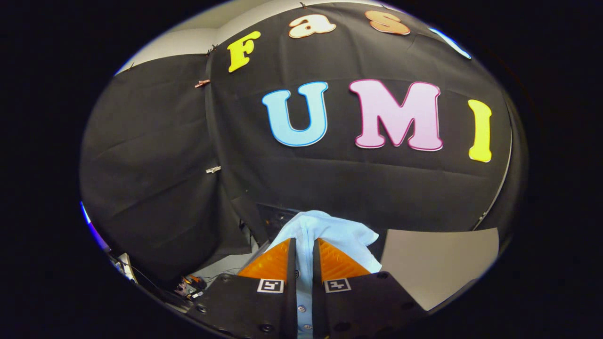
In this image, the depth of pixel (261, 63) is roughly 0.540 m.
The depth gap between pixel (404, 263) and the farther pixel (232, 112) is 0.554 m.
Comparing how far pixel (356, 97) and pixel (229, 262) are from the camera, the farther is pixel (229, 262).
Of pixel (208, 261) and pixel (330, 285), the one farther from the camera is pixel (208, 261).
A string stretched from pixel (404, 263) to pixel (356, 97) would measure 0.588 m.
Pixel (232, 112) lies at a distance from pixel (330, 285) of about 0.941 m.
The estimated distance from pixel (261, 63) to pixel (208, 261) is 1.858 m.
